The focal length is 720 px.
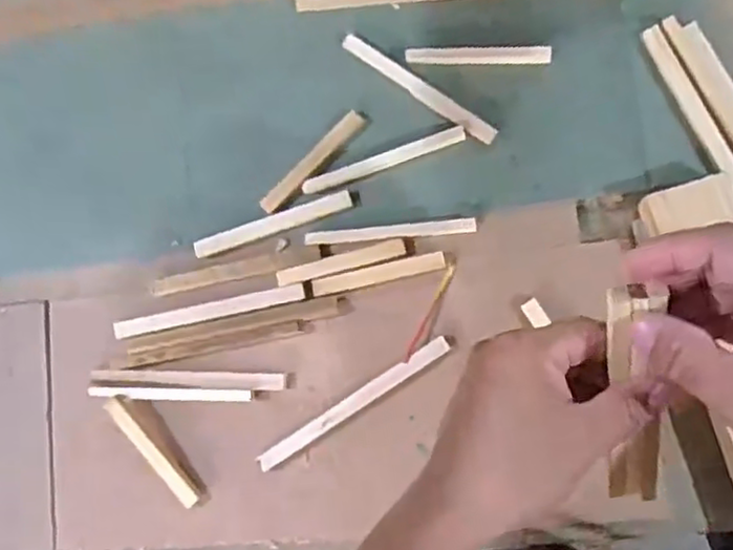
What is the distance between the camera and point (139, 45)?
598 millimetres

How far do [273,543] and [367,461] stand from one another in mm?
99

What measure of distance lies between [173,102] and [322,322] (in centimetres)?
22.2

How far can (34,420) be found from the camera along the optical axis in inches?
23.97

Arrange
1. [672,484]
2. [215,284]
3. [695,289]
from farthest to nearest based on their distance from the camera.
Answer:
[215,284]
[672,484]
[695,289]

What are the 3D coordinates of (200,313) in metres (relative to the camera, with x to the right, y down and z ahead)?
(-0.137, 0.032, 0.597)

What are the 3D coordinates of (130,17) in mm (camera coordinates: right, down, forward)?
(-193, -211, 593)

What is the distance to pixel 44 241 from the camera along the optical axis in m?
0.633

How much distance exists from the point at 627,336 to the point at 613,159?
0.257 meters

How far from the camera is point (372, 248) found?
584mm

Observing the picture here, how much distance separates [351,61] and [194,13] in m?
0.133

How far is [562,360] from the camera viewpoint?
35.2 centimetres

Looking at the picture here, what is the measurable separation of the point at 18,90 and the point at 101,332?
0.221 meters

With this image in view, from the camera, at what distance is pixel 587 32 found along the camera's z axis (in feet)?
1.871

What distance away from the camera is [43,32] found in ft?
1.995

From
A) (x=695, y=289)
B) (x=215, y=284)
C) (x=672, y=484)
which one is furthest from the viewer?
(x=215, y=284)

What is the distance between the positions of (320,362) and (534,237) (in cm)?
19.7

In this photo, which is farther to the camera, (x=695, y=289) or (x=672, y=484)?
(x=672, y=484)

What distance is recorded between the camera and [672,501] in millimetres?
539

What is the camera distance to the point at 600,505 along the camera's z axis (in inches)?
21.07

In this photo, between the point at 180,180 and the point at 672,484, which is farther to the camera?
the point at 180,180

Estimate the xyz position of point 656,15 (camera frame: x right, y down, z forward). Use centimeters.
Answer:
(22.9, -20.4, 56.5)
